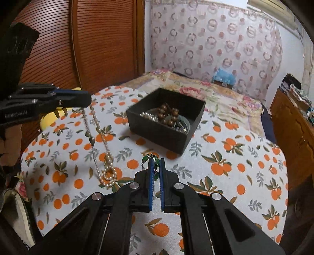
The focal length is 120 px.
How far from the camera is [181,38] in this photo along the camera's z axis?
1.53m

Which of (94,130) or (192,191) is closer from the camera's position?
(192,191)

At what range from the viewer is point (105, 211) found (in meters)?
0.06

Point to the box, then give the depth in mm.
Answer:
(157,133), 219 mm

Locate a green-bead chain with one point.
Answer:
(156, 160)

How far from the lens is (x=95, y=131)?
0.27 m

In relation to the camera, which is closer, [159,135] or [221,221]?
[221,221]

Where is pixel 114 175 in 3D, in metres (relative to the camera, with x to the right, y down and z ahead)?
(-0.072, 0.075, 0.190)

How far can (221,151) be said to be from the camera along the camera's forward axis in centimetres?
22.6

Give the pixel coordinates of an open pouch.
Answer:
(13, 213)

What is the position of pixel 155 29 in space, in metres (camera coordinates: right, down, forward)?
(-0.009, -1.840, 1.575)

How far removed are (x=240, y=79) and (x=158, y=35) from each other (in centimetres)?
159.0

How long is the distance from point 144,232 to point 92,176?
0.13 m

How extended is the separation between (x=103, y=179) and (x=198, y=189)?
0.16 m

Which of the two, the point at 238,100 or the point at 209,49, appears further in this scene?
the point at 209,49

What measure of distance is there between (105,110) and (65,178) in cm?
22.1

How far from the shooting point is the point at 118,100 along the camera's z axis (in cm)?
36.7

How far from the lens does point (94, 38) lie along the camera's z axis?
64.5cm

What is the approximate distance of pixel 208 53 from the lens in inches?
59.12

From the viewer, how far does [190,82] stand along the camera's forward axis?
4.018 ft

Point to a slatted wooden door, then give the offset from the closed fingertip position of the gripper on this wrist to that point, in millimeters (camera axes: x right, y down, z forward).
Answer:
[88,49], offset (-526, -679, 530)
